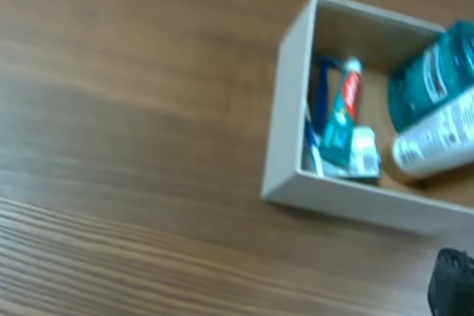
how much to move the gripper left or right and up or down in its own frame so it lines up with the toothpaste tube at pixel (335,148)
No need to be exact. 12 cm to the right / 17 cm down.
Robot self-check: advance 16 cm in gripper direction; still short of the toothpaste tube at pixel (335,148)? Yes.
